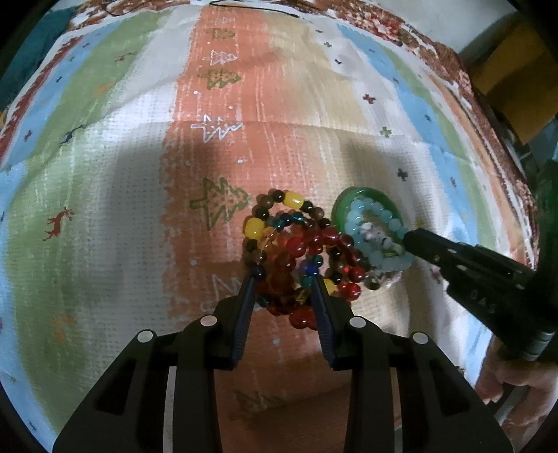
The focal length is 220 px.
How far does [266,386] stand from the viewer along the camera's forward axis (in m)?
0.116

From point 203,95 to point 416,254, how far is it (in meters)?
0.232

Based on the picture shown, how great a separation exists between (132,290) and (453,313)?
30.7 centimetres

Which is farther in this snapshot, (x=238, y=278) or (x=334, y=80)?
(x=334, y=80)

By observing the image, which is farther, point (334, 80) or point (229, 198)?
point (334, 80)

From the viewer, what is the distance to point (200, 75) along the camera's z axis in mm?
159

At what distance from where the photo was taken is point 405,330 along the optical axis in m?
0.159

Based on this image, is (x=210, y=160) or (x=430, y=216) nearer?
(x=210, y=160)

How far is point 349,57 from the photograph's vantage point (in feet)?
0.901

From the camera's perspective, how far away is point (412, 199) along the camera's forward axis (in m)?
0.202

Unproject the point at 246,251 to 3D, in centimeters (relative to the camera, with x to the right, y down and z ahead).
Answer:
(-2.4, 1.4, 13.9)

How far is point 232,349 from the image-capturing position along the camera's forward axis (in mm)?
65

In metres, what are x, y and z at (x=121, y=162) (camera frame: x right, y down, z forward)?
(-0.126, -0.053, 0.126)

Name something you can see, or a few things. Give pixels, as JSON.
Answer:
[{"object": "green bangle", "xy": [348, 198]}]

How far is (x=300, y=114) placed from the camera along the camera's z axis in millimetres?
189

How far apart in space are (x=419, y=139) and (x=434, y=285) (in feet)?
0.660

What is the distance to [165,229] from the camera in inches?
5.00

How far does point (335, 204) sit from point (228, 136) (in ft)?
0.341
